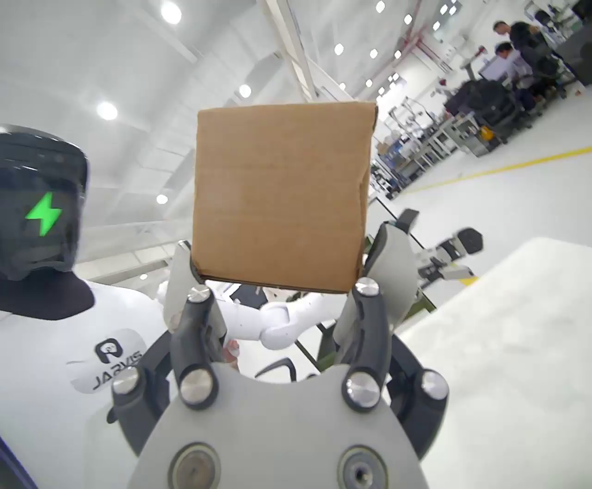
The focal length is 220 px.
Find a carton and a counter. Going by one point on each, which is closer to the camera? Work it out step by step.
Carton: pixel (281, 193), depth ~ 9.3 cm
Counter: pixel (508, 351), depth ~ 34.7 cm
Depths: 9.3 < 34.7
Answer: carton
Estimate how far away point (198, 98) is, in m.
4.375
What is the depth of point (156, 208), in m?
5.555
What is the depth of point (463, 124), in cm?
325.5
